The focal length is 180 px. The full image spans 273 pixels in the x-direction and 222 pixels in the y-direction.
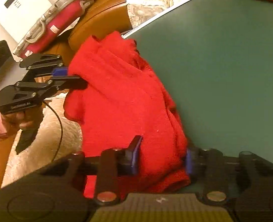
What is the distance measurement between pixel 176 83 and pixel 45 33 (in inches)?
34.16

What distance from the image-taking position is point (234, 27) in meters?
0.245

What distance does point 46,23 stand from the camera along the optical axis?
792 mm

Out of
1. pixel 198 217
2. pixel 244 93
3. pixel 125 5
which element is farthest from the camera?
pixel 125 5

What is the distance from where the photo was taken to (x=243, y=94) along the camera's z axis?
0.176 metres

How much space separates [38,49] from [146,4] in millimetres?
618

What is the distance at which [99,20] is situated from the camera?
2.616 feet

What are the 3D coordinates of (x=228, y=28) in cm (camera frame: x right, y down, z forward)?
(14.2, -13.0, 25.1)

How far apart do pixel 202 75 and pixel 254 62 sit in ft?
0.230

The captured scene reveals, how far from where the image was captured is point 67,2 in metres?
0.755

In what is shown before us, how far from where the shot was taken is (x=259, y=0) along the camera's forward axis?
24.5 centimetres

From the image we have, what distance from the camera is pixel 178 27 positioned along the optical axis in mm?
345

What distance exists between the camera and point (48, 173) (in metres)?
0.077

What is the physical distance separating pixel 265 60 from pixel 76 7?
2.932ft

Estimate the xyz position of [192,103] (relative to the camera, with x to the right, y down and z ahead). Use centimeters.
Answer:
(6.5, -0.8, 21.2)

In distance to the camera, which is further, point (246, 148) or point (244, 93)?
point (244, 93)

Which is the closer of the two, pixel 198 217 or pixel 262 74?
pixel 198 217
